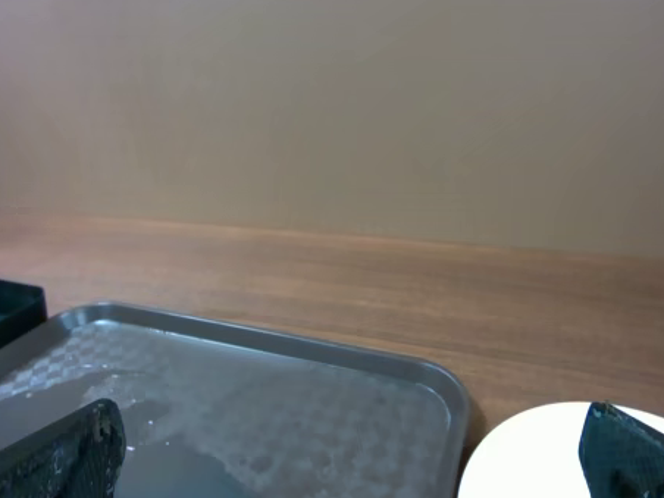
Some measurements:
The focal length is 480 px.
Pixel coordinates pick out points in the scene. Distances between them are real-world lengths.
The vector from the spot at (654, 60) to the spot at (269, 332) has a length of 47 cm.
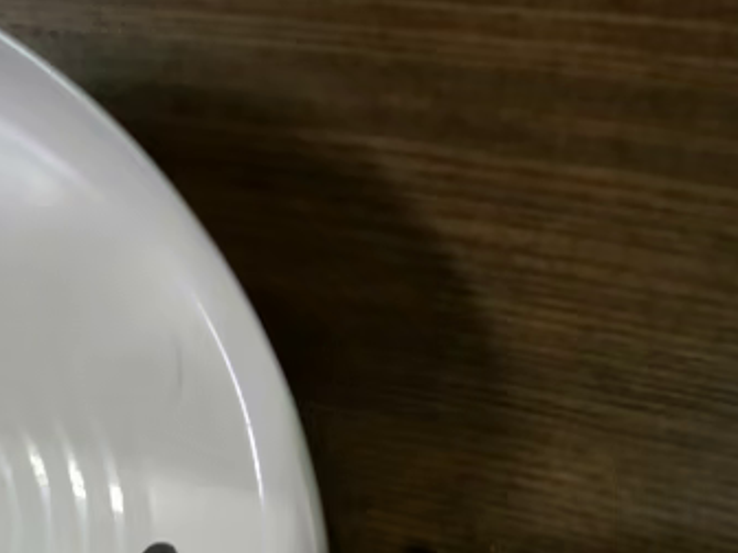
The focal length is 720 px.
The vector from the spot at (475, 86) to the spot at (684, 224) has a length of 4 cm.
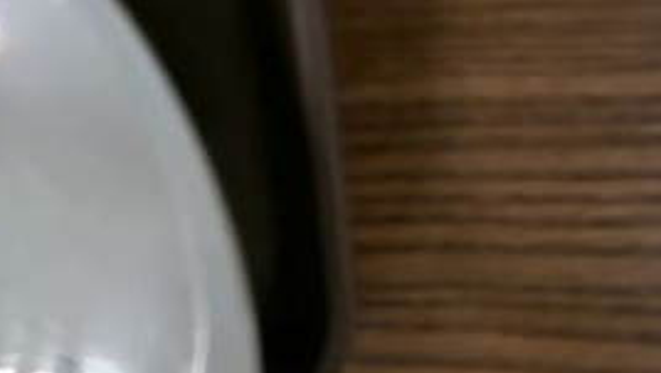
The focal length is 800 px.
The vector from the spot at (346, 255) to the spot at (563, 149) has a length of 4 cm.
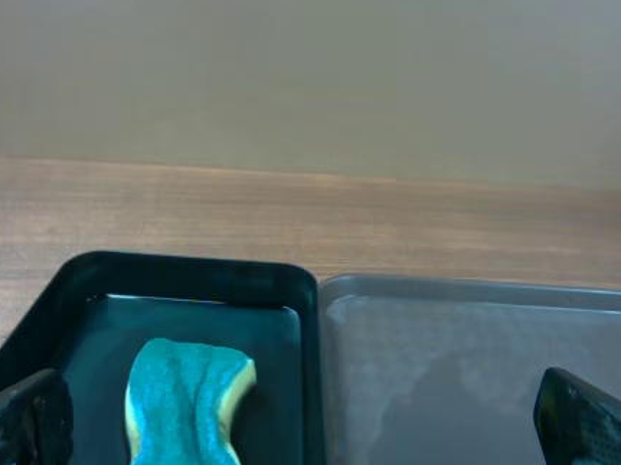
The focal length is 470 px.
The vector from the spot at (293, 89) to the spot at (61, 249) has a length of 31 cm.
